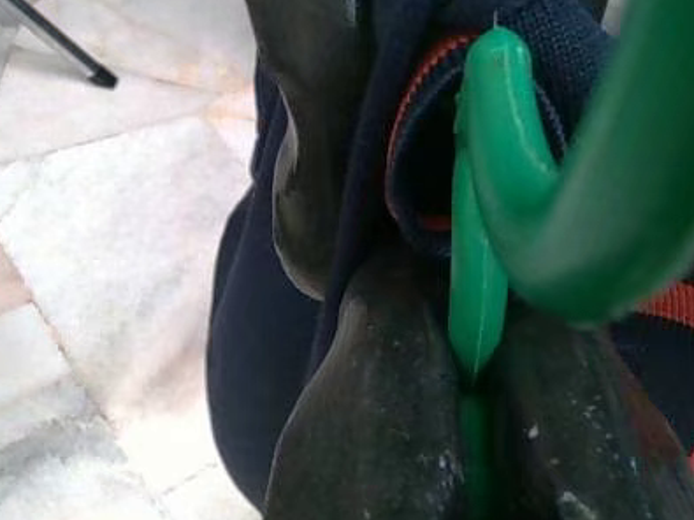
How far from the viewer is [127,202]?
956 mm

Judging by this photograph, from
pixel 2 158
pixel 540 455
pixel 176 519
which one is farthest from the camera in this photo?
pixel 2 158

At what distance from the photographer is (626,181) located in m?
0.074

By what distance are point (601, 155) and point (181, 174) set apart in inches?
37.20

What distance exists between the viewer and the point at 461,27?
2.82 inches

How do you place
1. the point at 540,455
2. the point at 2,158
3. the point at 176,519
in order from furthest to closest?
the point at 2,158 → the point at 176,519 → the point at 540,455

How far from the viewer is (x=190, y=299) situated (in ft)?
2.940

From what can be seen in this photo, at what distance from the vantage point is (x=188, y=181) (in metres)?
0.973

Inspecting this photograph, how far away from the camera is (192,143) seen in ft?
3.290

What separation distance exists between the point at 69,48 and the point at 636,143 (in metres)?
1.051

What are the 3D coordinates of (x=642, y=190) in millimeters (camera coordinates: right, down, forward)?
(32, -7, 74)

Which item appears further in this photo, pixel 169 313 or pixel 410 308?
pixel 169 313

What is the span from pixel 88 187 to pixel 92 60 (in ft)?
0.643

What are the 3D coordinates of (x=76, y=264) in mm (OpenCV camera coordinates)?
(-340, 6, 913)

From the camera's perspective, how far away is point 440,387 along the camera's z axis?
64mm

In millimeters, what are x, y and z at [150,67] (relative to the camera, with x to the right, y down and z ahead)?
(-293, -287, 1065)

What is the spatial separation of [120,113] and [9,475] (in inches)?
19.74

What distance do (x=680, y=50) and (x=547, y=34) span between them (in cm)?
1.4

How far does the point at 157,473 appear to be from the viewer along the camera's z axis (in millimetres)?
801

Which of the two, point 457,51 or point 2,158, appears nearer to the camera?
point 457,51

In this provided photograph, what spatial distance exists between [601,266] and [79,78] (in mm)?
1097

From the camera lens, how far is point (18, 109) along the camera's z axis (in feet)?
3.350
